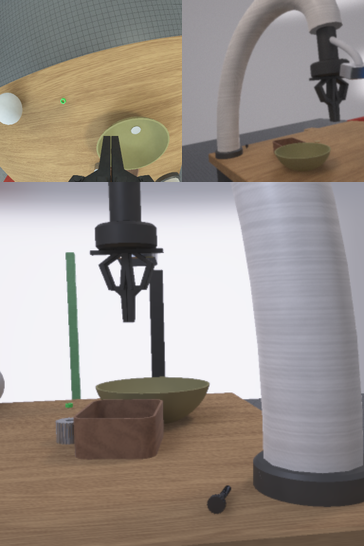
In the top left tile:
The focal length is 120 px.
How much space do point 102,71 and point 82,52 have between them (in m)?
0.79

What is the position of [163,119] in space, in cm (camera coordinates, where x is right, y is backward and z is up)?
(14.4, -21.5, -6.0)

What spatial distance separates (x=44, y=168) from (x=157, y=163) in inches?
13.54

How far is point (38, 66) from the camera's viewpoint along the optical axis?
1.03m

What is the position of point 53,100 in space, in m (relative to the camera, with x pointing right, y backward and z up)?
(-0.074, -0.233, -0.019)

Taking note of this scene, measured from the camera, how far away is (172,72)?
18.1 centimetres

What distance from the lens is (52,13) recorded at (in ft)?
2.84

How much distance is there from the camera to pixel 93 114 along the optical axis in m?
0.23

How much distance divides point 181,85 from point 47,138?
0.31m

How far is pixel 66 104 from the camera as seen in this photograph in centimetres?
23.2

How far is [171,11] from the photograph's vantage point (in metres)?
0.70

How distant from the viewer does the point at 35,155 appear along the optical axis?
30.9cm

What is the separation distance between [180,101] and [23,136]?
0.39 meters

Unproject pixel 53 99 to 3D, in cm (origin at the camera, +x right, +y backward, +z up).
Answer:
(-7.4, -23.2, -1.6)

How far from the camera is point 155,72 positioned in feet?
0.62

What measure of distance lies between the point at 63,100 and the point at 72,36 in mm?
825

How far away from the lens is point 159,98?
0.20 m
